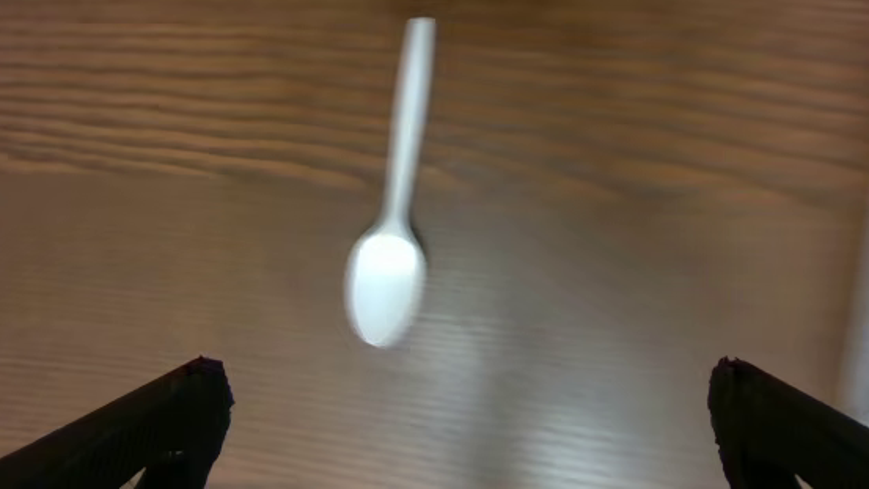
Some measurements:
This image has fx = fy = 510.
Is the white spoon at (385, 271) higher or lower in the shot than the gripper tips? Higher.
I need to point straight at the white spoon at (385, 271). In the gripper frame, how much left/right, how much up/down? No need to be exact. 40 millimeters left, 77 millimeters down.
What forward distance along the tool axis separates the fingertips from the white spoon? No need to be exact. 155 millimeters.
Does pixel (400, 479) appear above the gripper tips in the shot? No.
